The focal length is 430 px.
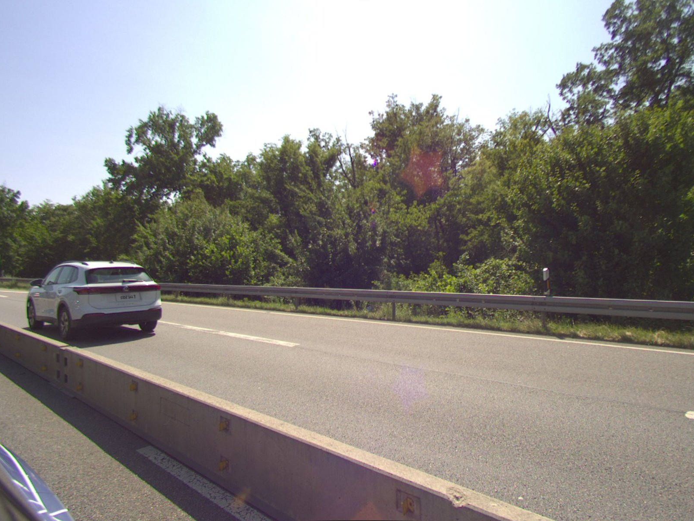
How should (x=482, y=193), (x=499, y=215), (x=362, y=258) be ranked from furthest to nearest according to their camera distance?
(x=482, y=193) > (x=499, y=215) > (x=362, y=258)

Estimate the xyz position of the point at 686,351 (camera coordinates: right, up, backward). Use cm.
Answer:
(561, -146, -690)

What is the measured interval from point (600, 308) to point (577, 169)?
6256 mm

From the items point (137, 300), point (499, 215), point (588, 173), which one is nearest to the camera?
point (137, 300)

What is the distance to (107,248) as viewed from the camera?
51.8 m

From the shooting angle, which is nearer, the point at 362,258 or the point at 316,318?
the point at 316,318

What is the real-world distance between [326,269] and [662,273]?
37.1ft

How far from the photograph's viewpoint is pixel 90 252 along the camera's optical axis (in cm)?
5588

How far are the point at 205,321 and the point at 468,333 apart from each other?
5.37 m

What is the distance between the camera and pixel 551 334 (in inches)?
342

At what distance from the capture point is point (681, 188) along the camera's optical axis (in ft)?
35.6

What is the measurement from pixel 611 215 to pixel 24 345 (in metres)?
12.7

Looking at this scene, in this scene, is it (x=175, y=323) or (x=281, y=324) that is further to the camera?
(x=281, y=324)

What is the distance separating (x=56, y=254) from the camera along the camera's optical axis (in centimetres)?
5845

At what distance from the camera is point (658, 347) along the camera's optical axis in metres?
7.15

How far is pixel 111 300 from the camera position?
24.5ft

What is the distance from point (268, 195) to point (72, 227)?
3734cm

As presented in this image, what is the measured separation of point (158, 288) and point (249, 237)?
21763mm

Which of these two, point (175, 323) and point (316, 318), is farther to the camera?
point (316, 318)

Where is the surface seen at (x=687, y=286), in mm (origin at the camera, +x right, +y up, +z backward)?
(8504, -629, -10428)

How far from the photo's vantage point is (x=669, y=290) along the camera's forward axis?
10.4m

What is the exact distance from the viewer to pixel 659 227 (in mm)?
10796

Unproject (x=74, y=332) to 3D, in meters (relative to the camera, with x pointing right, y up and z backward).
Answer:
(-5.24, -1.35, -8.61)
